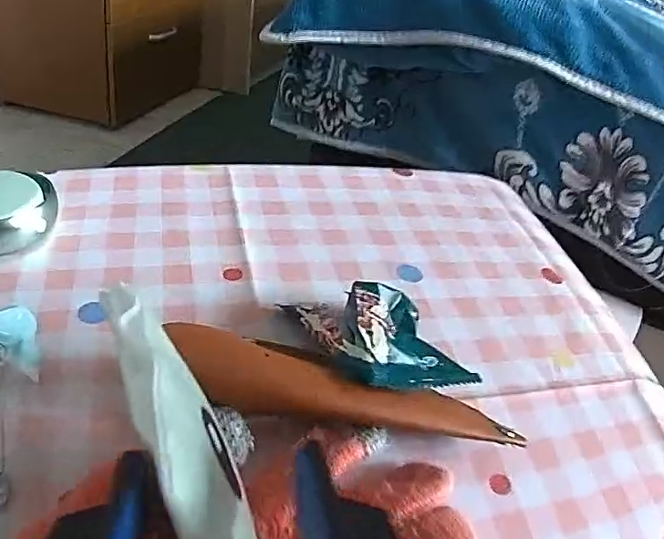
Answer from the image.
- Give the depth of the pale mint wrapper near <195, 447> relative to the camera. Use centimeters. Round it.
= 10
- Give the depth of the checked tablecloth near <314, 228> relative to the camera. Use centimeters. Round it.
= 31
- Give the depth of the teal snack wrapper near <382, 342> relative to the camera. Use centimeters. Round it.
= 21
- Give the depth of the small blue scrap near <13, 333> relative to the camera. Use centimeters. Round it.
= 21
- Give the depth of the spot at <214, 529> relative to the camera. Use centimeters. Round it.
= 10
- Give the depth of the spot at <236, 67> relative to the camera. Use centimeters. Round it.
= 148
